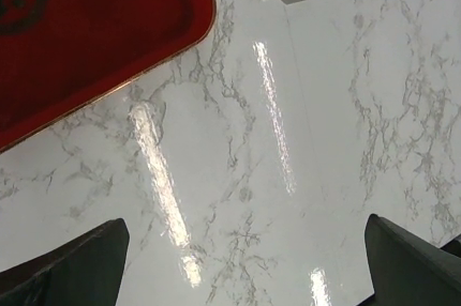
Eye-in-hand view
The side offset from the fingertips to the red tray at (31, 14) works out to 13.0 cm left.
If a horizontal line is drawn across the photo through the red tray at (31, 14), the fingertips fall below it.
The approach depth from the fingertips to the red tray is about 15.5 cm.
